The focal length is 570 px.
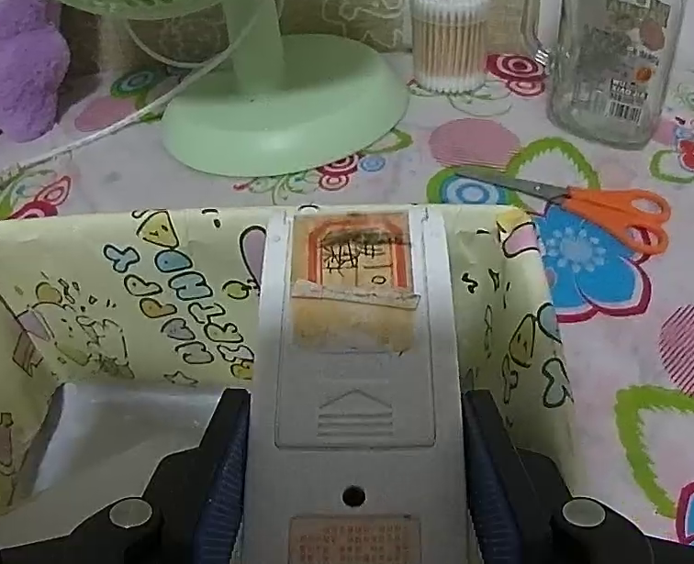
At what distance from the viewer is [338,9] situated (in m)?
0.43

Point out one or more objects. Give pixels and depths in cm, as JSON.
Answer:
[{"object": "grey remote control", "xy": [351, 422], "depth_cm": 10.9}, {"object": "yellow cartoon-print box", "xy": [84, 297], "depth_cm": 17.6}]

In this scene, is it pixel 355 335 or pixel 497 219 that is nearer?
pixel 355 335

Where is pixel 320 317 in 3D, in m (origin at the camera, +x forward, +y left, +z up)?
(0.123, 0.006, -0.008)

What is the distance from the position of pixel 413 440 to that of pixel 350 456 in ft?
0.04

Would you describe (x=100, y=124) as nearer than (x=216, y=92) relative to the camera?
No

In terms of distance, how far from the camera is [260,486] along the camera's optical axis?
10.3 cm

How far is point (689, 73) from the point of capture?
0.40 metres

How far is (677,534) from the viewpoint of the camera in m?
0.17

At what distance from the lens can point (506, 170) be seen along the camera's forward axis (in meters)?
0.32

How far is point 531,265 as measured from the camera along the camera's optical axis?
135mm

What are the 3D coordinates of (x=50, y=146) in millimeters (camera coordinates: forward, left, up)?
(393, 234, 105)

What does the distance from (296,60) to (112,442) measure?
0.29 metres

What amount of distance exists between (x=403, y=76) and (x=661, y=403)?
297mm

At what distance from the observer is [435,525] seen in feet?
0.31

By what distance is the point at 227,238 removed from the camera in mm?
159

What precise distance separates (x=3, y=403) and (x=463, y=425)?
0.17 m

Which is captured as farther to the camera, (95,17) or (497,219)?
(95,17)
